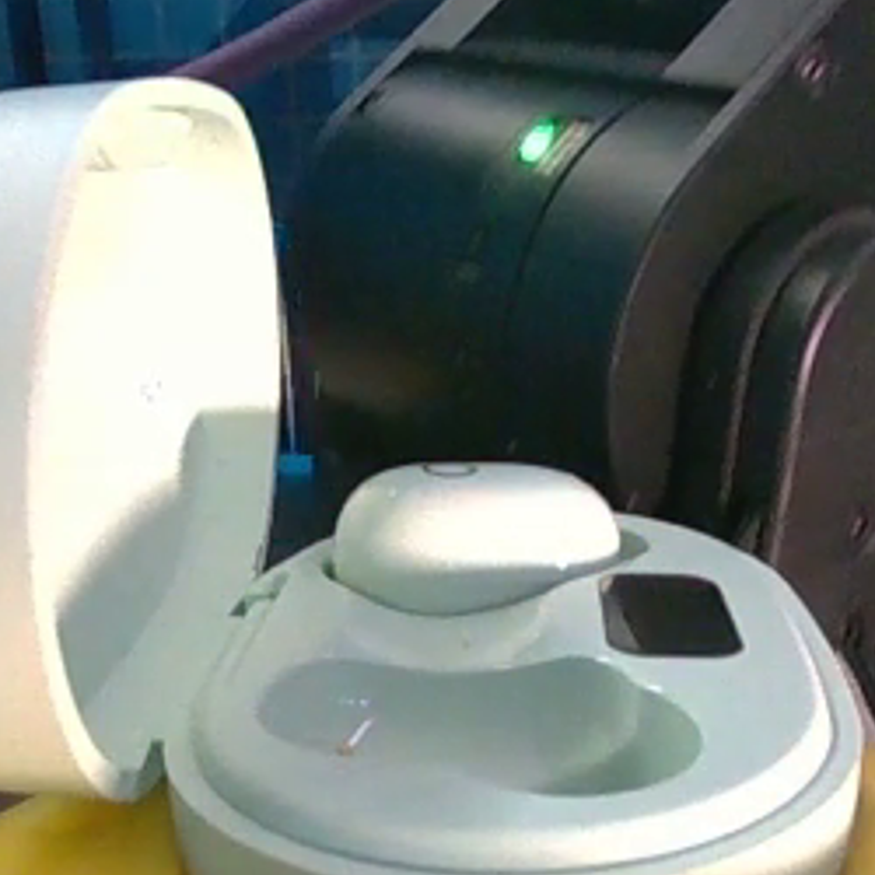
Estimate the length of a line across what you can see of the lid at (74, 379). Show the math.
Physical size ~ 3.5 cm
Opposite edges: (49, 793), (93, 90)
Size in pixels = sqrt((93 - 49)**2 + (793 - 90)**2) = 704 px
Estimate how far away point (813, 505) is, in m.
0.143
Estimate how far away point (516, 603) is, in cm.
7.8
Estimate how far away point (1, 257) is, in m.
0.061
